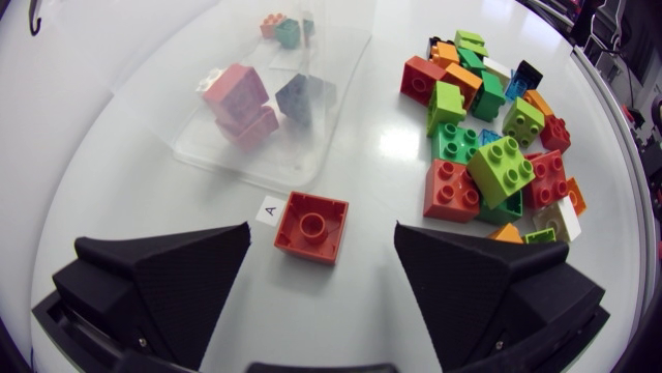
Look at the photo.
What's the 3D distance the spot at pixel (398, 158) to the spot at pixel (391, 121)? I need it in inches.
1.3 inches.
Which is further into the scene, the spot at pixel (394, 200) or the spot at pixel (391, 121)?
The spot at pixel (391, 121).
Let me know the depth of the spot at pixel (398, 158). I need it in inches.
6.2 inches.
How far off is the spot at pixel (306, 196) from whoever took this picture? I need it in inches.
4.8 inches.
